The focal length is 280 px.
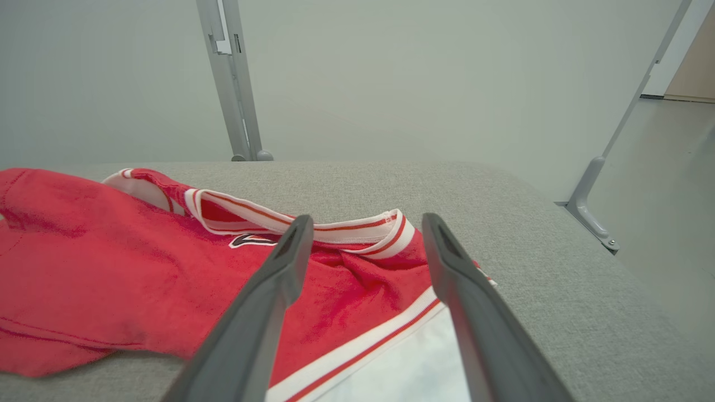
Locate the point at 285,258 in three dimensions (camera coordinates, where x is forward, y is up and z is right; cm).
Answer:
(8.6, -1.8, -2.2)

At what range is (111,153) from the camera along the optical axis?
0.628 meters

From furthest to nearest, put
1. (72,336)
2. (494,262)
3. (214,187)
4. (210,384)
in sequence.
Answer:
(214,187) > (494,262) > (72,336) > (210,384)

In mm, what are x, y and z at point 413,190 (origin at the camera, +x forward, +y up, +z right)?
(340, 12, 70)

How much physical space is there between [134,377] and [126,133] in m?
0.649

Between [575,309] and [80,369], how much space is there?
349mm

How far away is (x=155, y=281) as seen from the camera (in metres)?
0.179

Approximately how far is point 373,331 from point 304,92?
0.546 m

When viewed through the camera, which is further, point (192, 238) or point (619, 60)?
point (619, 60)

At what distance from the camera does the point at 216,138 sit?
63.9 cm

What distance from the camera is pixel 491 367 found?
0.057 metres

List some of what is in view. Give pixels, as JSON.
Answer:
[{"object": "floor", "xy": [659, 223]}]

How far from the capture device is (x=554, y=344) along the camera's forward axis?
192mm

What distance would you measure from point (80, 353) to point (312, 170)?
0.887ft

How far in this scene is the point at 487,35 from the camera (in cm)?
56.8

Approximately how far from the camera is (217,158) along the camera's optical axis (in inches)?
26.23

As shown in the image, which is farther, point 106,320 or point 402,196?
point 402,196

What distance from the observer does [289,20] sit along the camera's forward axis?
524mm
